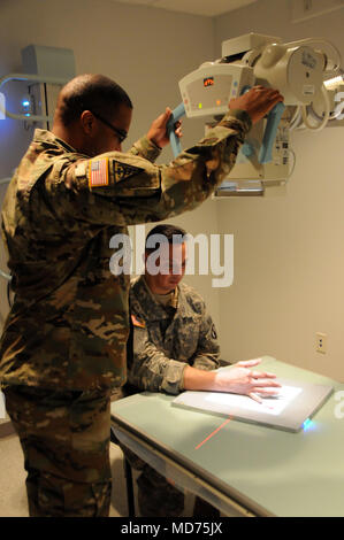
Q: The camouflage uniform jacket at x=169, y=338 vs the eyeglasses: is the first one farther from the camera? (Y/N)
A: Y
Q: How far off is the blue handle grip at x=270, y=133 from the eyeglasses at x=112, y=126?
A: I'd say 0.48 meters.
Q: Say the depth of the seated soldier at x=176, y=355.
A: Estimated at 3.05 meters.
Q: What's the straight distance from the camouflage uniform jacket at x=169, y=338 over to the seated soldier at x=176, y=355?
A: That's roughly 0.08 meters.
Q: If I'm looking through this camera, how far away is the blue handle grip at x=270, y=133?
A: It's 2.25 meters away.
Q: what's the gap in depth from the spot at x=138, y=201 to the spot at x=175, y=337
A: 1.03 meters.
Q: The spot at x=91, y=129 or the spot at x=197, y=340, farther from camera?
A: The spot at x=197, y=340 is further away.
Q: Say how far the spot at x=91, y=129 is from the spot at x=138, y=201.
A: My estimate is 0.31 meters.
